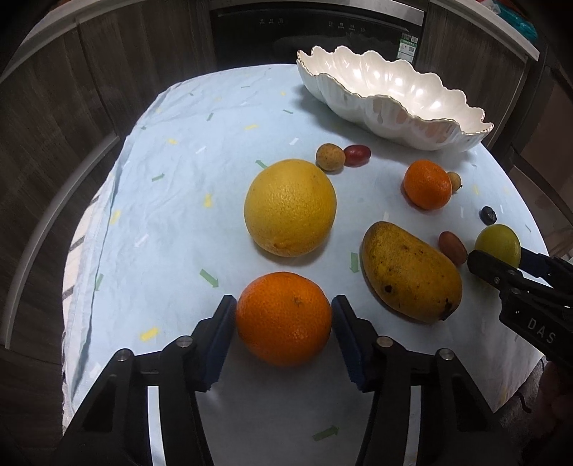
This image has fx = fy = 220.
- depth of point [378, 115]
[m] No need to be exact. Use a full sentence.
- Point [378, 115] appears at a camera distance of 0.16 meters.
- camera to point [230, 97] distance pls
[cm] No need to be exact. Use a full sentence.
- The camera sees point [230, 97] at a depth of 26 centimeters.
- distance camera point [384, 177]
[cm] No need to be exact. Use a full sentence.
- Point [384, 177] lies at roughly 18 centimeters from the camera.
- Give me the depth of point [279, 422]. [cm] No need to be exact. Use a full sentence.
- From the viewpoint of this photo, point [279, 422] is 9 centimeters away.
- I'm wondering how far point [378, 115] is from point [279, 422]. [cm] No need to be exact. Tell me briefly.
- Straight-line distance, point [279, 422] to point [378, 115]: 24 centimeters.
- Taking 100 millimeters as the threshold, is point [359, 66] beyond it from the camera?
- yep
